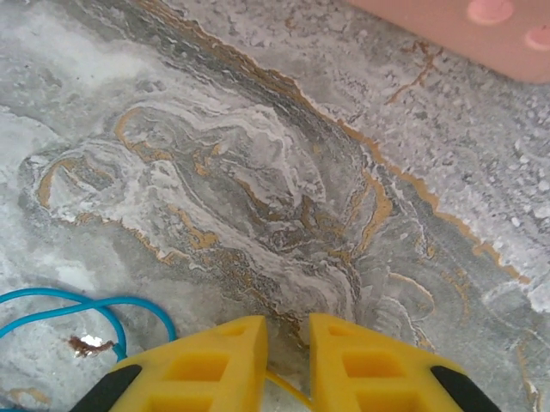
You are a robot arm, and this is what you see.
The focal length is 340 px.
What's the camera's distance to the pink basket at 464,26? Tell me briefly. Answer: It's about 8.0cm away.
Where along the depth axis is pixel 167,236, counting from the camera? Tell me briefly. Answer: It's roughly 9.2cm from the lens.
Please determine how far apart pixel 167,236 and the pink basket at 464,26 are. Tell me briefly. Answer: About 9.2cm, straight-line.
